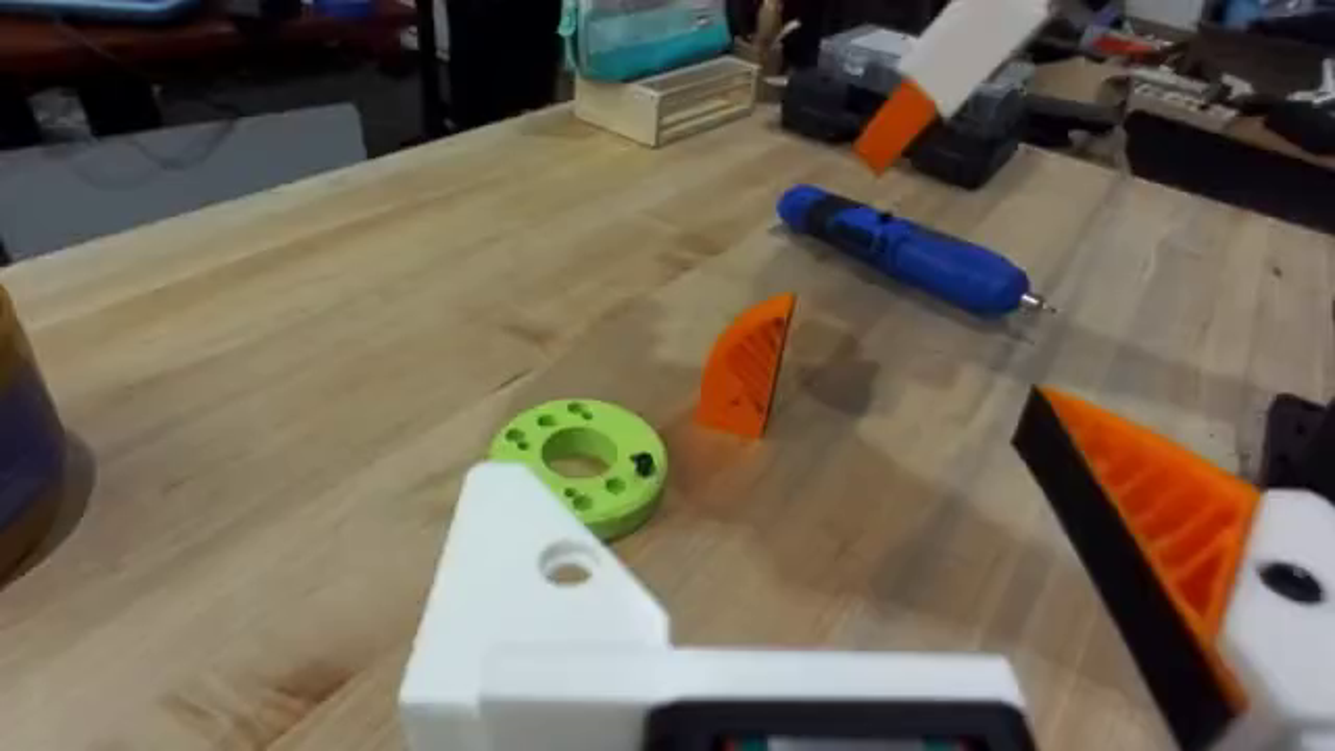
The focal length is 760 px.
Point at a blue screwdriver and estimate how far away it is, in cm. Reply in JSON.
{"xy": [920, 257], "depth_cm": 57.0}
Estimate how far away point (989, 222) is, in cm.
71.3
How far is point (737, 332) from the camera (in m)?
0.403
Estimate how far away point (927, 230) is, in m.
0.581
